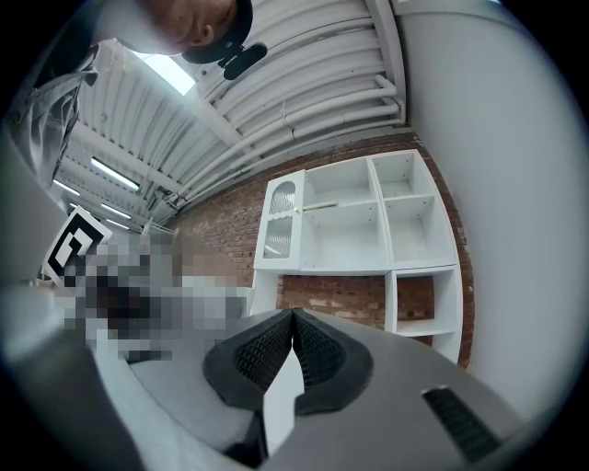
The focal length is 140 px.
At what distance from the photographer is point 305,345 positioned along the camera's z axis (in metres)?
0.087

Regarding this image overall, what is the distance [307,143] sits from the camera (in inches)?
49.08

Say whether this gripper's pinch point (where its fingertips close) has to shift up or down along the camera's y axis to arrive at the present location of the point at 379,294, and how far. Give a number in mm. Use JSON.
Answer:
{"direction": "down", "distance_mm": 284}

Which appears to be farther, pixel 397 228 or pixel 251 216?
pixel 251 216

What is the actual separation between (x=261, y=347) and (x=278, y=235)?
28.11 inches

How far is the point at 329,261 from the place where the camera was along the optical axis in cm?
84.3

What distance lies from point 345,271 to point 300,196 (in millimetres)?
482

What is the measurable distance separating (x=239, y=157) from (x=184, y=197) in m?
1.542

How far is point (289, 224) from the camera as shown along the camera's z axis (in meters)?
0.767

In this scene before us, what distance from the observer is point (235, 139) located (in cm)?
141.0

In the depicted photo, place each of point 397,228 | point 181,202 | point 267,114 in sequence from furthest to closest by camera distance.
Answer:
point 181,202 → point 267,114 → point 397,228

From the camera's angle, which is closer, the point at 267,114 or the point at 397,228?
the point at 397,228

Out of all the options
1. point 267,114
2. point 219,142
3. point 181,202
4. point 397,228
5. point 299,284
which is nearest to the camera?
point 397,228

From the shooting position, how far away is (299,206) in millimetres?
767

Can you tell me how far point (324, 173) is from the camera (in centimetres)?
85.3

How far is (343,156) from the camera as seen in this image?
116.9 cm

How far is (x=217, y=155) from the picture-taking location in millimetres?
1767

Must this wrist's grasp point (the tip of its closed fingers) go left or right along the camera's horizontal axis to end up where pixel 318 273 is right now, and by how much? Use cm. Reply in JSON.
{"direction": "right", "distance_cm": 13.5}

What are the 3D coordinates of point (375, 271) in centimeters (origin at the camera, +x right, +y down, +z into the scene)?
(34.4, 15.2, 54.4)

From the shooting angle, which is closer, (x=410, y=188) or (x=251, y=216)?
(x=410, y=188)

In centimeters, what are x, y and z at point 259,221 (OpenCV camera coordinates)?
(-35.0, -15.4, 134.3)

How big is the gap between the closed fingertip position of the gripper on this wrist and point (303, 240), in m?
0.613

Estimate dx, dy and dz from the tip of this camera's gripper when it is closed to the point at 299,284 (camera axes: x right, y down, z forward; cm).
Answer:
(3.6, 28.5, 84.0)

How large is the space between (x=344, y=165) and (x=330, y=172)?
0.338 ft

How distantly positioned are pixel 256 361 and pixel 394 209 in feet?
2.628

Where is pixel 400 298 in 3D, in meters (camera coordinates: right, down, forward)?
(0.603, 0.354, 0.645)

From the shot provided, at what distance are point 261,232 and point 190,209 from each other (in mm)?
2673
